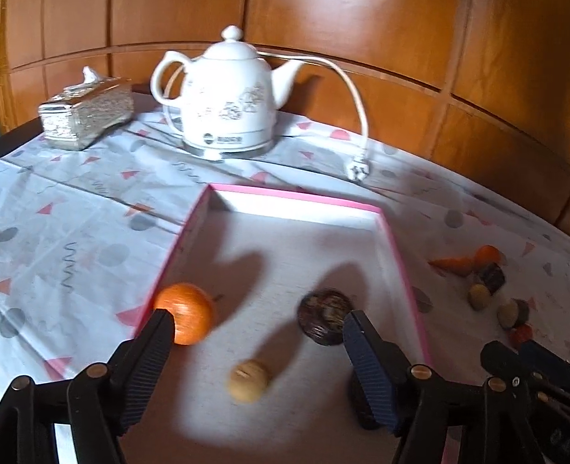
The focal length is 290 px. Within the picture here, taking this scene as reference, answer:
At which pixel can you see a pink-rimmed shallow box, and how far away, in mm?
(306, 202), 296 mm

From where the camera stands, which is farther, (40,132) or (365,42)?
(40,132)

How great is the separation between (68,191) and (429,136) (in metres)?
0.592

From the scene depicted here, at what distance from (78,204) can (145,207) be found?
0.310 ft

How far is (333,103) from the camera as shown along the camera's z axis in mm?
483

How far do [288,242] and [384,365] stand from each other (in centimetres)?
20.1

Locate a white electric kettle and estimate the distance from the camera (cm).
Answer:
(230, 94), 35.0 cm

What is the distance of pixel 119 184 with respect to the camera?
1.045ft

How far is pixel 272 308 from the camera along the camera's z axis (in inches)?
8.32

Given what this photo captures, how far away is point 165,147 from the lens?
40.7cm

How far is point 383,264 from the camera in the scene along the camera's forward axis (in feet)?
0.870

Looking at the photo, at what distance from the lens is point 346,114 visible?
487 mm

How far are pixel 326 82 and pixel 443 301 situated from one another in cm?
40.6

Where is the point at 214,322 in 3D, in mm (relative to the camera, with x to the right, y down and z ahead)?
(-49, 65, 194)

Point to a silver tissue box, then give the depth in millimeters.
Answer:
(86,111), 374 millimeters

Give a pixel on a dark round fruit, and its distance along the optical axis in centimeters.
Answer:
[325, 315], 18.6 centimeters

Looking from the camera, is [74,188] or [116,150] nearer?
[74,188]

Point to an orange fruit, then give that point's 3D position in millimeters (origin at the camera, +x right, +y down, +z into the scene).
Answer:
[186,315], at (-59, 51, 162)

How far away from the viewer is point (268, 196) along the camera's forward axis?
29.3 centimetres

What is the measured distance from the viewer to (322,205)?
0.297 metres

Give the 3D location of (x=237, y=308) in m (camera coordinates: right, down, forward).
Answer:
(-0.035, 0.057, 0.206)

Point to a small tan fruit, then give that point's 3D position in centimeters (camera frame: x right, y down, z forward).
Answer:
(247, 378), at (-2.0, 8.5, 14.9)

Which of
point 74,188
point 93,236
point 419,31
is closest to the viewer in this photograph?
point 93,236
